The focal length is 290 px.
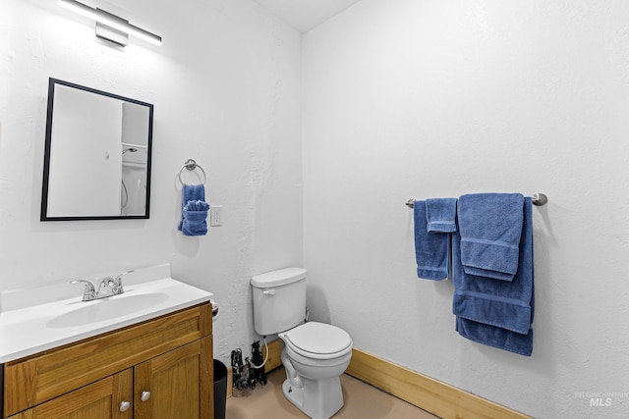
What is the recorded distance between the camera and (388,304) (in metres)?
1.89

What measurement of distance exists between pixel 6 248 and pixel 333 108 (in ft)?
6.37

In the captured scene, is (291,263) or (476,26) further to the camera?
(291,263)

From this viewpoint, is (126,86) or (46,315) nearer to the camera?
(46,315)

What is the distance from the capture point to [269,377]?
6.71 feet

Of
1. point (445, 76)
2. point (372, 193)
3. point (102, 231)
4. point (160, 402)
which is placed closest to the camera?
point (160, 402)

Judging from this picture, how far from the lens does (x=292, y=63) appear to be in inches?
90.9

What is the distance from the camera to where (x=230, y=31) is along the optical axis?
190 centimetres

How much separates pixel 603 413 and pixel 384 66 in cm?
208

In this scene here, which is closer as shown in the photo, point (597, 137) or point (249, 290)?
point (597, 137)

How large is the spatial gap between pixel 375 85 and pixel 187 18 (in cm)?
121

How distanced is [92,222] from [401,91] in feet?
6.04

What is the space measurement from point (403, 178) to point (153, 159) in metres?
1.45

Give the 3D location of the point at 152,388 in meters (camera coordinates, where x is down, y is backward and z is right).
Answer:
(0.67, -1.08, -0.60)

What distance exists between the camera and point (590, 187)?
1268mm

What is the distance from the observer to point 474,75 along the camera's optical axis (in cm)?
157

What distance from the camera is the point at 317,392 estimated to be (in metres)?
1.64

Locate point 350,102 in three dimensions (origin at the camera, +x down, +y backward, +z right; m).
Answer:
(-0.77, -2.09, 0.26)

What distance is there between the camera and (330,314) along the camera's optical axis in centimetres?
222

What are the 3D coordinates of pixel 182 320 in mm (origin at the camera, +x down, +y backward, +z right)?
(455, -1190, -542)

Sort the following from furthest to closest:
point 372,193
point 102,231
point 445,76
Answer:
point 372,193 → point 445,76 → point 102,231

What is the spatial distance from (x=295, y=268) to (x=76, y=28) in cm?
182

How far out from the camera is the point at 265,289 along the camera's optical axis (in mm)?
1914
